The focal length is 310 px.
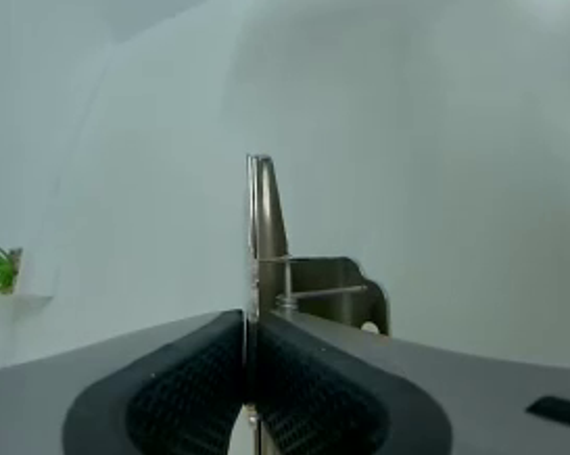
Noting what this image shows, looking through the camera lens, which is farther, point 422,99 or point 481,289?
point 422,99

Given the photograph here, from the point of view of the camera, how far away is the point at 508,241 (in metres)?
0.150

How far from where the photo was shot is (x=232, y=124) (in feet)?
0.796

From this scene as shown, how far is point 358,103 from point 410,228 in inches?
3.51

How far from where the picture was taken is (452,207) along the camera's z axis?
16.5 centimetres

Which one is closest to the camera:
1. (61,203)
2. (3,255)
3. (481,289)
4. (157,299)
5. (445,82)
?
(481,289)

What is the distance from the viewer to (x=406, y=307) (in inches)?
6.49

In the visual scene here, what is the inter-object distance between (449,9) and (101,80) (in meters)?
0.457

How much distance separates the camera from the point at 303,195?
0.202 metres

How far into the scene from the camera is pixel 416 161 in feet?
0.580

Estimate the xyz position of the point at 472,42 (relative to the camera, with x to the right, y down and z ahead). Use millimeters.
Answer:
(129, -115, 173)

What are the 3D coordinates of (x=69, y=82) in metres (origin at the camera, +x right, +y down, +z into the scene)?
(-0.309, -0.200, 0.358)

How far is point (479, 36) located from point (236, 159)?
19.3 centimetres

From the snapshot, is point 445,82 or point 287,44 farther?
point 287,44

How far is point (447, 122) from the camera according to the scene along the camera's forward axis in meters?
0.172

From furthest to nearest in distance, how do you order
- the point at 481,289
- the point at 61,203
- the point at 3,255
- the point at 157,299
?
the point at 61,203
the point at 3,255
the point at 157,299
the point at 481,289

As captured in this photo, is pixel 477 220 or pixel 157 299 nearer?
pixel 477 220

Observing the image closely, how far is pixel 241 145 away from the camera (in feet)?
0.764

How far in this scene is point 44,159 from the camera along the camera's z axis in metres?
0.346

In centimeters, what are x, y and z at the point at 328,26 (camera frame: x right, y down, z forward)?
(4.0, -16.2, 22.4)

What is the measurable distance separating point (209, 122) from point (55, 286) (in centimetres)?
24.8

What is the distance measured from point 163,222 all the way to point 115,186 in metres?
0.092

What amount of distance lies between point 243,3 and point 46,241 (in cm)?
37.4
